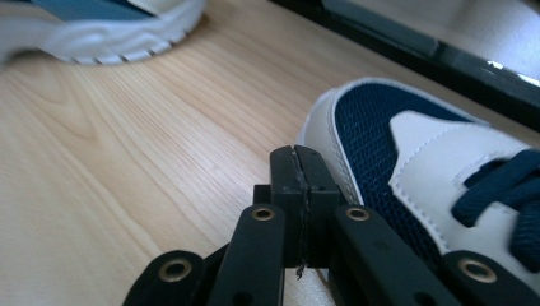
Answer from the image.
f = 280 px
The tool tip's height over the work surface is 0.031 m.
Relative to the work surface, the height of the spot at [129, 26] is 0.023 m.
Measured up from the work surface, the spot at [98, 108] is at 0.000 m.
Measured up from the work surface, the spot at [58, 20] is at 0.030 m.
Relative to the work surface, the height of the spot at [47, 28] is 0.025 m.
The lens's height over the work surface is 0.127 m.
